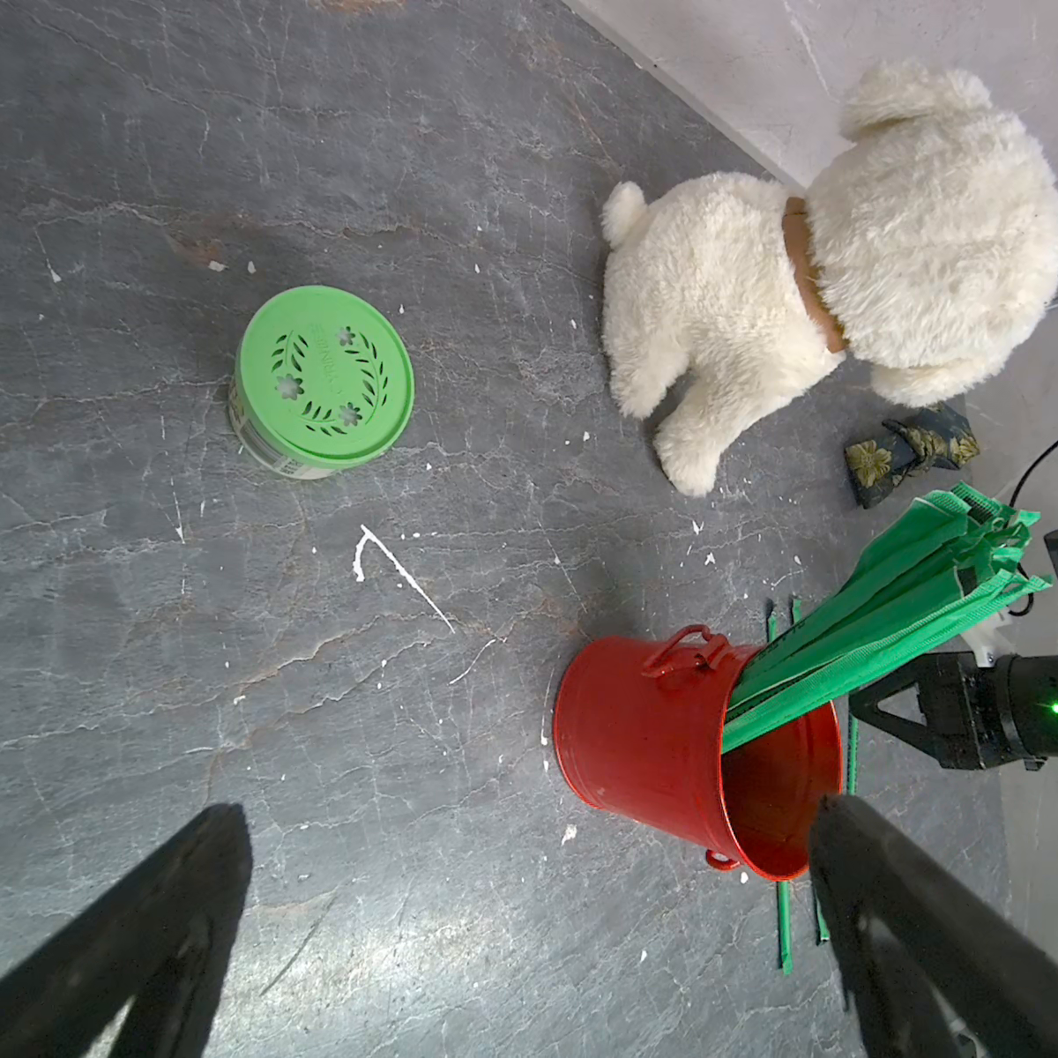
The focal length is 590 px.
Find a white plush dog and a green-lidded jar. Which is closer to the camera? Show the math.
White plush dog: at (907, 270), depth ~ 28.2 cm
Green-lidded jar: at (325, 391), depth ~ 23.0 cm
Depths: 23.0 < 28.2
Answer: green-lidded jar
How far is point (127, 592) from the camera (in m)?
0.227
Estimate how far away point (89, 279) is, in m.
0.232
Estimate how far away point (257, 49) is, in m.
0.282
